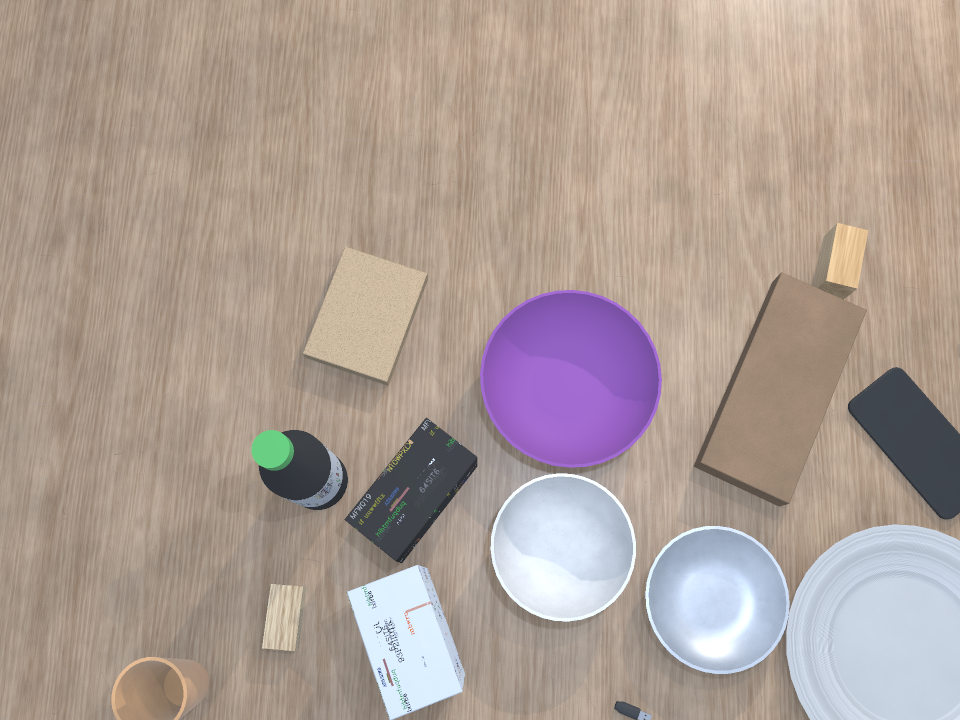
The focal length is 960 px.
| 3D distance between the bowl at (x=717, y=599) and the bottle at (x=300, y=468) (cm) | 43.5 |
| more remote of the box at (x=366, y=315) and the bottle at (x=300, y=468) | box |
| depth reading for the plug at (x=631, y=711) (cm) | 91.6 |
